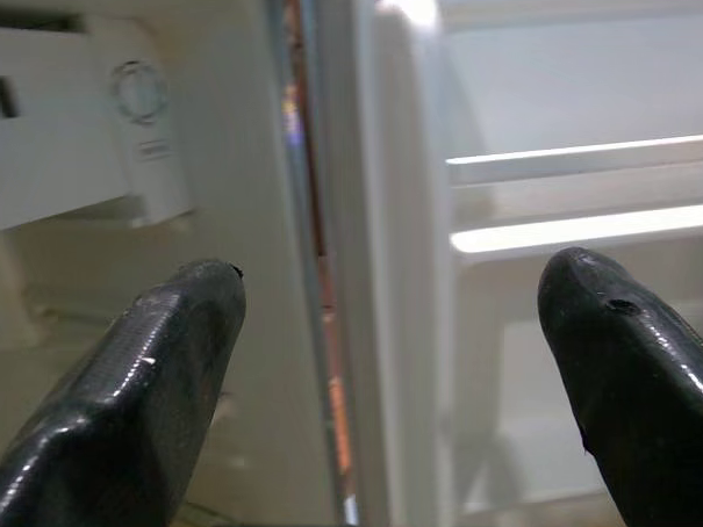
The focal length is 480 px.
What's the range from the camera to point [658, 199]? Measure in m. 0.269 meters
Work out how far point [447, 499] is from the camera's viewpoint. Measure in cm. 29.2 centimeters
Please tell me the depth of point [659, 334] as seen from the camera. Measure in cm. 6.4 centimeters
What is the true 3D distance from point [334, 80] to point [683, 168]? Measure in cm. 19.5 centimeters
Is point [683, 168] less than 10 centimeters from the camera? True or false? false
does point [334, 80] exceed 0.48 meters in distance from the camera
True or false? false
